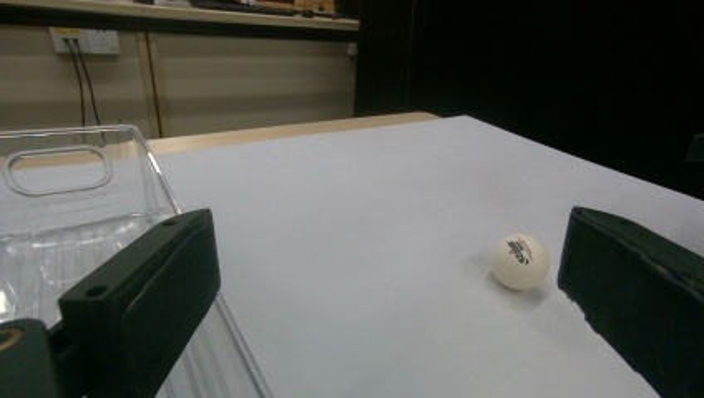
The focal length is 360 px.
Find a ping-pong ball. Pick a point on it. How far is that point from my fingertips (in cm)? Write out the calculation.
Where the fingertips would meet: at (382, 223), depth ~ 11.4 cm
Ping-pong ball: at (518, 257), depth ~ 24.0 cm
Ahead = object depth - fingertip depth = 24.0 - 11.4 = 12.6 cm
Right of the fingertips ~ 10.2 cm
Down from the fingertips ~ 3.2 cm
Distance = sqrt(ahead**2 + right**2 + down**2) = sqrt(12.6**2 + 10.2**2 + 3.2**2) = 16.5 cm
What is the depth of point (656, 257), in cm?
6.0
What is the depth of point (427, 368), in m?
0.20
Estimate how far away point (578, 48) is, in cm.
86.3
